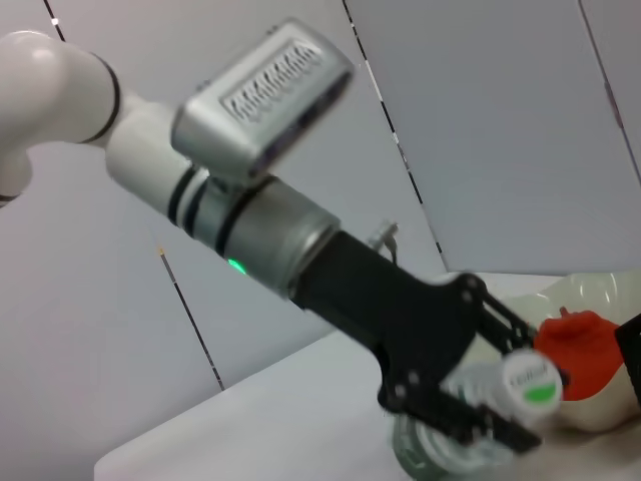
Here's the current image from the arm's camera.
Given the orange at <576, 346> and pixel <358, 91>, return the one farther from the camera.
pixel <358, 91>
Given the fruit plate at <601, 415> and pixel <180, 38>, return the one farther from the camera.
pixel <180, 38>
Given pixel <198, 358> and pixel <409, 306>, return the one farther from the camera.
pixel <198, 358>
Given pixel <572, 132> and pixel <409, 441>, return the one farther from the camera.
pixel <572, 132>
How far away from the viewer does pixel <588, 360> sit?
434 mm
